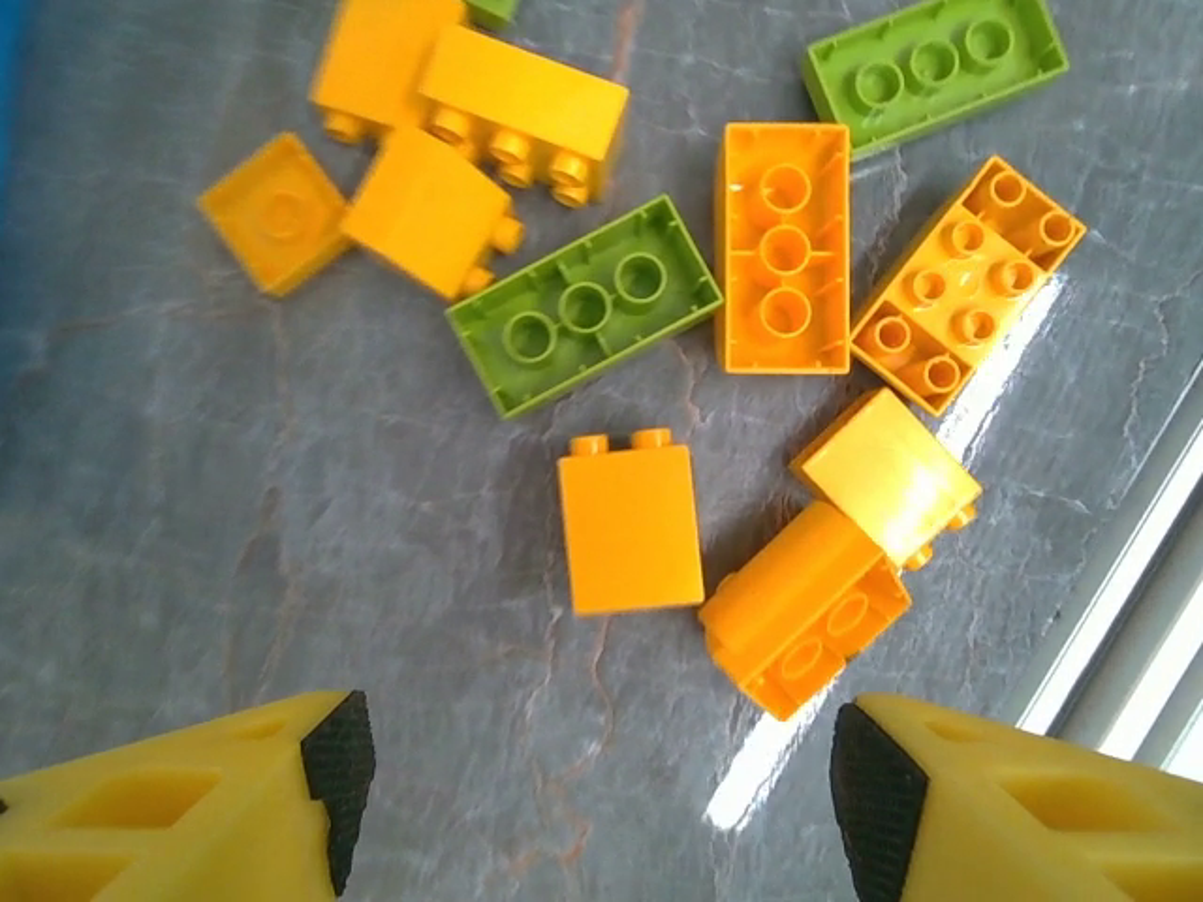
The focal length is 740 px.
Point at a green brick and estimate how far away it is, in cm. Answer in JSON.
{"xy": [632, 282], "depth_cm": 19.9}
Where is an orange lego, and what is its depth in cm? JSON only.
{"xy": [782, 170], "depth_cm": 18.9}
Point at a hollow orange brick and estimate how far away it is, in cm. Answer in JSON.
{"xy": [946, 305], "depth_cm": 19.0}
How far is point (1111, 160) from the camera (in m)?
0.210
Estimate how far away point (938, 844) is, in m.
0.068
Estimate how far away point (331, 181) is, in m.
0.209
